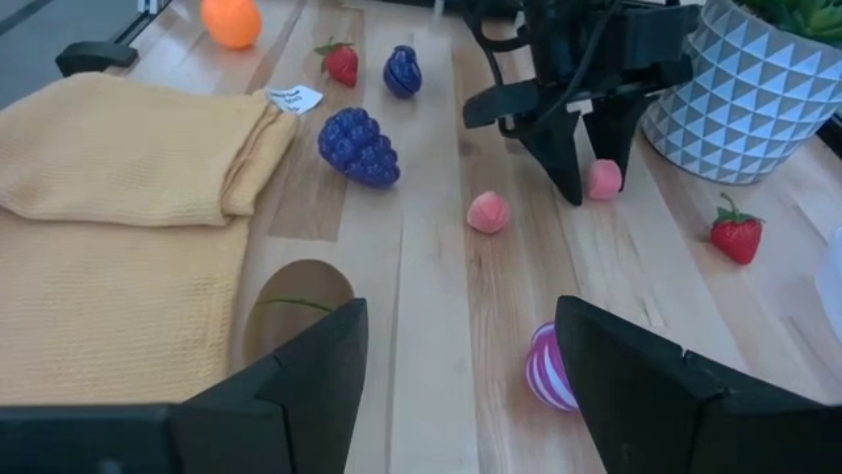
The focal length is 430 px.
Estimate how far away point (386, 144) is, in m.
0.31
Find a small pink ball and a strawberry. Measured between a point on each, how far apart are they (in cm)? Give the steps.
Small pink ball: at (490, 206), depth ≈ 29.5 cm
Strawberry: at (738, 228), depth ≈ 31.0 cm
Offset across the image ≈ 18.5 cm
Depth offset = 31.0 - 29.5 = 1.5 cm
Distance = √(offset across the image² + depth offset²) = √(18.5² + 1.5²) = 18.6 cm
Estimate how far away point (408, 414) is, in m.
0.22
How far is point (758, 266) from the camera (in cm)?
32.2
